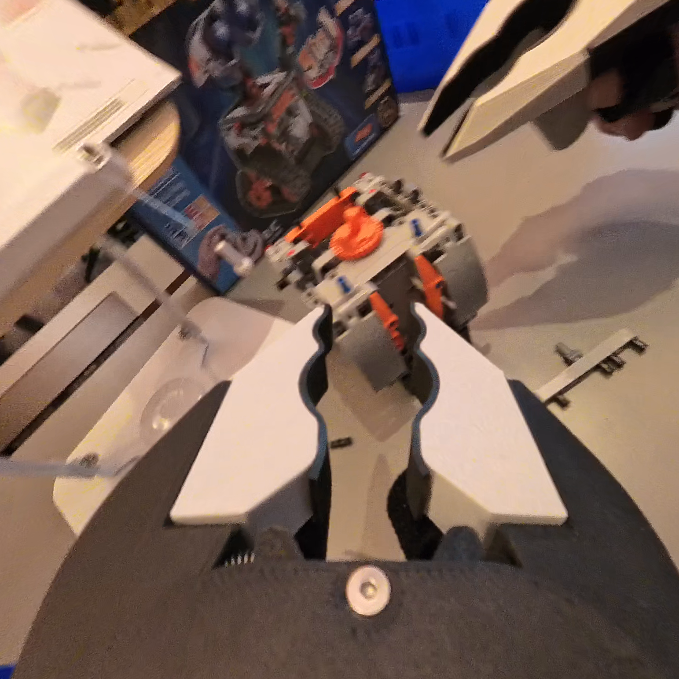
Prompt: Compute the depth of the grey brick-built model @ [374, 251] in camera coordinates. Report lengths in m. Return JSON.
Response: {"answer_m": 0.190}

Prompt: Compute the depth of pixel [492, 379] in camera coordinates. Report lengths in m. Return JSON.
Response: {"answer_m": 0.090}

Prompt: Compute the depth of pixel [224, 173] in camera coordinates. Report lengths in m. Return JSON.
Response: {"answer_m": 0.338}

